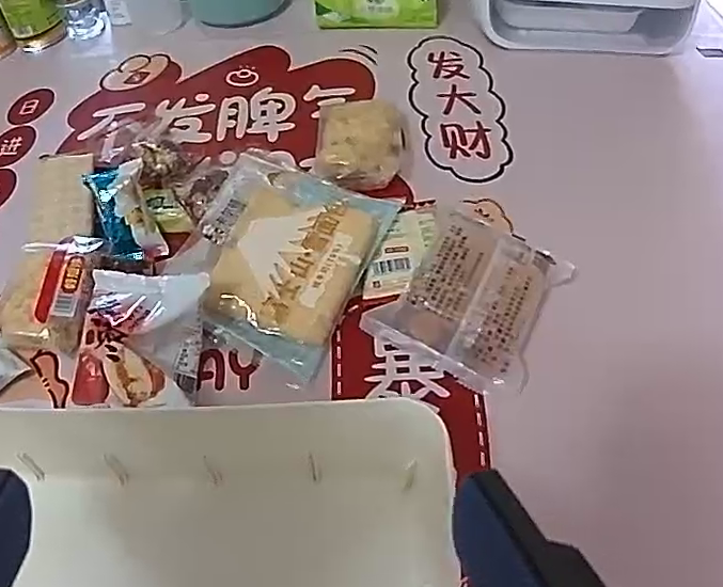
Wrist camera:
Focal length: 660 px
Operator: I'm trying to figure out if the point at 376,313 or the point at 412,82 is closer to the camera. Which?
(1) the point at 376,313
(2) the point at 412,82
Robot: 1
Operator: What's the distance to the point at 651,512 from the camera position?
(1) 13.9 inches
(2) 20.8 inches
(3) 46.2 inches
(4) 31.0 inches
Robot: 1
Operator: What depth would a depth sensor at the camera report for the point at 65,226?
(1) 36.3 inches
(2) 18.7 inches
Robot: 2
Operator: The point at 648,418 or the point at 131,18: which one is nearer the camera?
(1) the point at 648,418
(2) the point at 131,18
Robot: 1
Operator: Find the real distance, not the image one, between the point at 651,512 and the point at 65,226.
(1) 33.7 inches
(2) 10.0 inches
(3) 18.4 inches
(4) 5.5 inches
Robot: 3
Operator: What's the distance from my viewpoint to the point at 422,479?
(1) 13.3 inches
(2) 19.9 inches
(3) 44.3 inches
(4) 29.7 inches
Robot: 1
